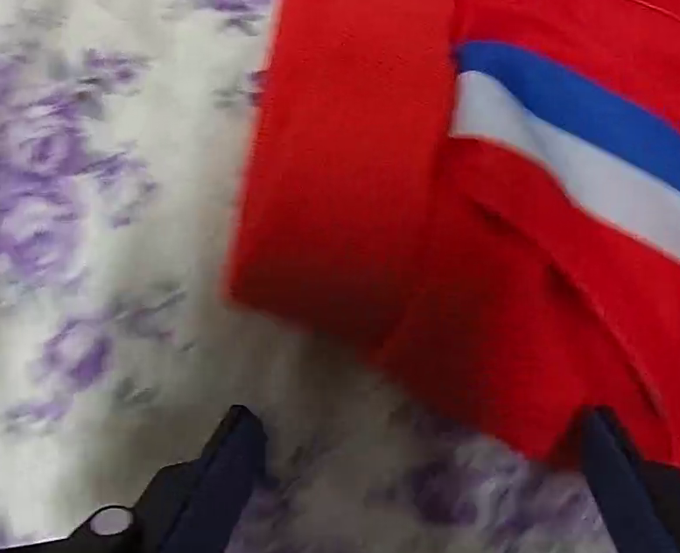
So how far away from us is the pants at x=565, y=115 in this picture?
Around 123 millimetres.

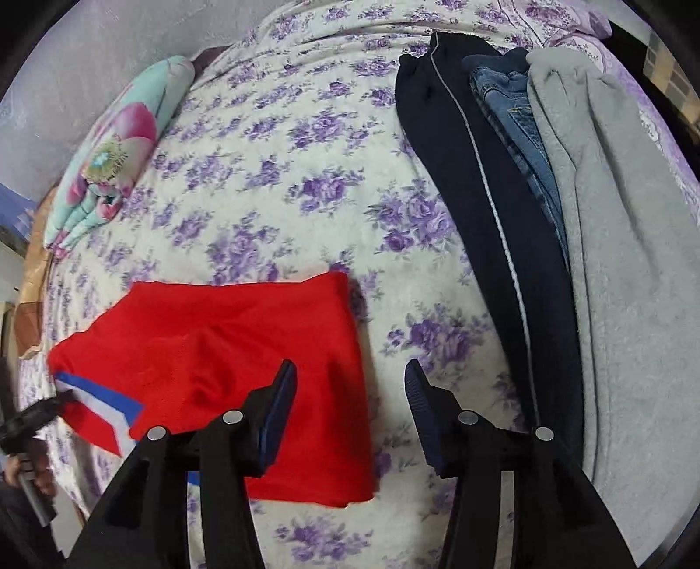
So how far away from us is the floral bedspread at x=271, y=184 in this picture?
Around 239 millimetres.

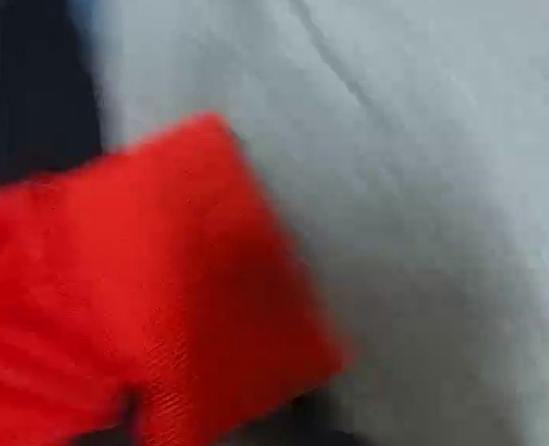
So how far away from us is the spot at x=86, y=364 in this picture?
Around 106 millimetres.

